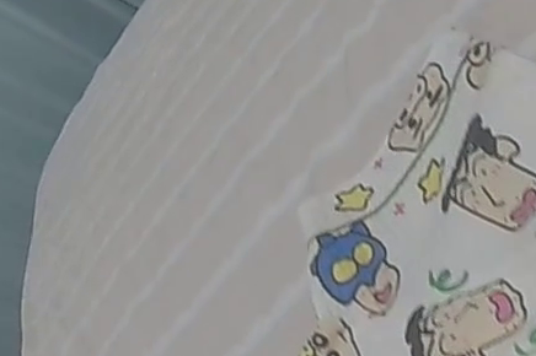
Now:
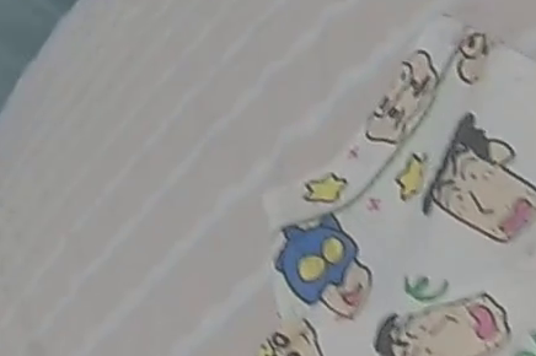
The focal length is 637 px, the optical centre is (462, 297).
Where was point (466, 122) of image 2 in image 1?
[475, 123]
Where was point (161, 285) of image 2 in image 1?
[209, 303]
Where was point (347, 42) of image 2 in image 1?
[366, 63]
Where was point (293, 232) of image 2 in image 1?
[326, 240]
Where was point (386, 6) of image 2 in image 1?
[400, 26]
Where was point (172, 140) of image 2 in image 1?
[211, 169]
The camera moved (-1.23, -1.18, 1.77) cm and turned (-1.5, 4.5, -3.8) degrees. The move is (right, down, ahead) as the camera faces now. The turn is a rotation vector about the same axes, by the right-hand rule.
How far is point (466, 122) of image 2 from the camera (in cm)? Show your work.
In image 1: (475, 123)
Lens distortion: small
Without the rotation = (475, 123) rotated by (1.5, -4.5, 3.8) degrees = (437, 104)
Disparity in x = 437 − 466 = -29 px
Pixels from centre = 437 − 462 = -25 px
Depth = (focal length × move right − pixels from centre × move ahead) ÷ disparity = (637 × (-1.23) − (-25) × 1.77) ÷ (-29) = (-783.51 − (-44.25)) ÷ (-29) = -739.26 ÷ (-29) = 25.5 cm
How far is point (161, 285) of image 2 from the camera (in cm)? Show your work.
In image 1: (209, 303)
Lens distortion: too large to triangulate
Depth ≈ 40.6 cm
